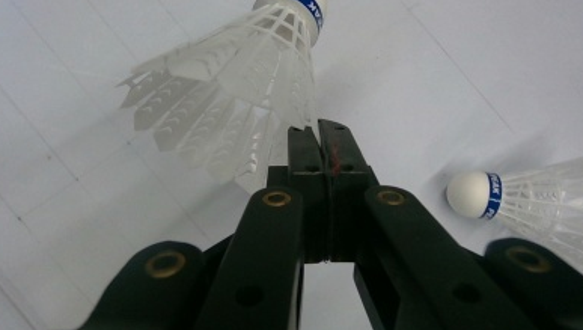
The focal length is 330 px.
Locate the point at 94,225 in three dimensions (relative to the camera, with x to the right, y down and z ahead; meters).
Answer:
(-0.095, 0.029, 0.159)

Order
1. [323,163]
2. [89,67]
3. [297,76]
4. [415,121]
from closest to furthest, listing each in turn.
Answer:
[323,163], [297,76], [89,67], [415,121]

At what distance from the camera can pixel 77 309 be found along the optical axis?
0.500 feet

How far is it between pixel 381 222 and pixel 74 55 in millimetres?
179

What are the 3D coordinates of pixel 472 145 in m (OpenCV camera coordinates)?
(0.111, -0.012, 0.197)

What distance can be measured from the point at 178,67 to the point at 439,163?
0.152 m

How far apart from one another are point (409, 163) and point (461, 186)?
0.031 metres

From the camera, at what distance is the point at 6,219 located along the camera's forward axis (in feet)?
0.505

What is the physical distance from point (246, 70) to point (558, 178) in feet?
0.528

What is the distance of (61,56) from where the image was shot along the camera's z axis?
0.169 m

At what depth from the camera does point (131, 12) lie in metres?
0.179

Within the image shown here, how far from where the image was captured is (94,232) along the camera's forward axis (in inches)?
6.25

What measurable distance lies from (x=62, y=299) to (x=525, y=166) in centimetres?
26.4

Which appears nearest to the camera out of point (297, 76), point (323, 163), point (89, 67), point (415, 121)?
point (323, 163)

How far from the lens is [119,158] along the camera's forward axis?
166 millimetres

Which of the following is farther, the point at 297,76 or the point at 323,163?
the point at 297,76

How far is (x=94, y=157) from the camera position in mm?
164

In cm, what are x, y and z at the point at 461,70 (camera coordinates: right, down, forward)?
(10.8, -6.0, 20.4)

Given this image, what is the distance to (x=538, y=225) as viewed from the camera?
6.32 inches

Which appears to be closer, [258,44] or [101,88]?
[258,44]

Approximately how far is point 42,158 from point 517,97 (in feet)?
0.900

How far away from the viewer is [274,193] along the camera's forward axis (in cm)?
8.1

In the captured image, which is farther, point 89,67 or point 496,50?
point 496,50
